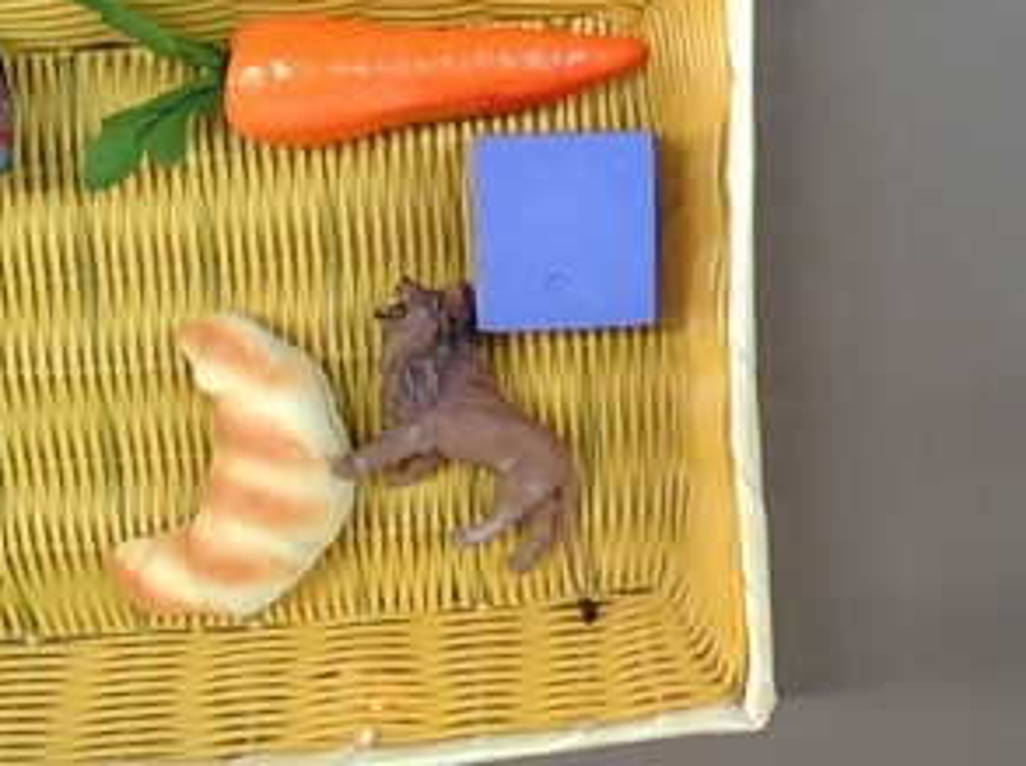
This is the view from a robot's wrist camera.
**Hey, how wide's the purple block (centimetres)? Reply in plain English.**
About 6.0 centimeters.

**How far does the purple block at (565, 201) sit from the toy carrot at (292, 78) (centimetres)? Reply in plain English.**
Looks like 10.1 centimeters.

